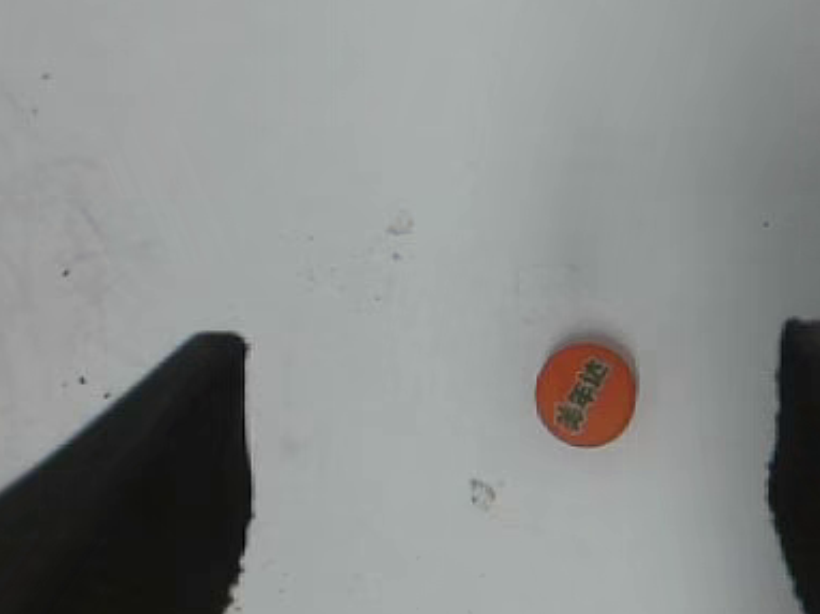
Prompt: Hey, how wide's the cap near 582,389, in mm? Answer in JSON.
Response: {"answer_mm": 29}

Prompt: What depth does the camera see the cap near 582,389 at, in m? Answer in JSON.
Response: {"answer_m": 0.298}

